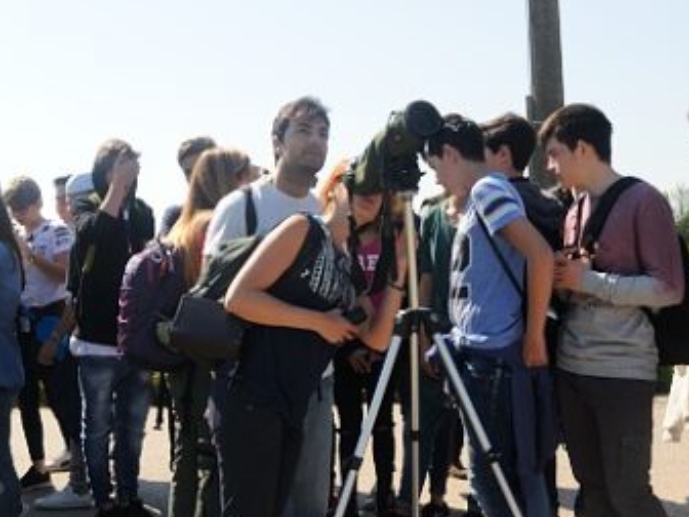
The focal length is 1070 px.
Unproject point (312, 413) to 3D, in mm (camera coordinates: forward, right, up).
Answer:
(4252, -126, -607)

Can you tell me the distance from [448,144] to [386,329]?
3.29 ft

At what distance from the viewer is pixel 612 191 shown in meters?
4.24

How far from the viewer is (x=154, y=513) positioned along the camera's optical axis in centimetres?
600

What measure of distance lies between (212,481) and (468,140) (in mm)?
1752

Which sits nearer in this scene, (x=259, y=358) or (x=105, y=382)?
(x=259, y=358)

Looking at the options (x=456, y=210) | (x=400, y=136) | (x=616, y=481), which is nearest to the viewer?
(x=400, y=136)

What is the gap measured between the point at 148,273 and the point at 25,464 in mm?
3545

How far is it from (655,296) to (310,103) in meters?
1.52

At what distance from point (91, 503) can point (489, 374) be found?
3.26 metres

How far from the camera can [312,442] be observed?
169 inches

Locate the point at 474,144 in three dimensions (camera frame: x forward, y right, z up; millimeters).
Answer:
(4553, 556, 488)

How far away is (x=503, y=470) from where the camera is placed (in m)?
4.35

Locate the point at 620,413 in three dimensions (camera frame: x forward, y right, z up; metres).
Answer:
(4.15, 1.05, -0.59)

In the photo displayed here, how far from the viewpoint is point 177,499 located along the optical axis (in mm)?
4779

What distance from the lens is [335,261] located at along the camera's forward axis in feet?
12.2

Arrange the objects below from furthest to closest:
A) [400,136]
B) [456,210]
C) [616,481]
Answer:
1. [456,210]
2. [616,481]
3. [400,136]

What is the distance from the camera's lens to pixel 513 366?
4.23m

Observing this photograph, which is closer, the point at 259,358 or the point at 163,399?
the point at 259,358

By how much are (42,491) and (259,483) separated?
370 centimetres

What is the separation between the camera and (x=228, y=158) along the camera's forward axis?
16.2ft

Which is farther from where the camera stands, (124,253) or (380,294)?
(124,253)

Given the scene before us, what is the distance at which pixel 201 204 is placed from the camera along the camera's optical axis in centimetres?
493
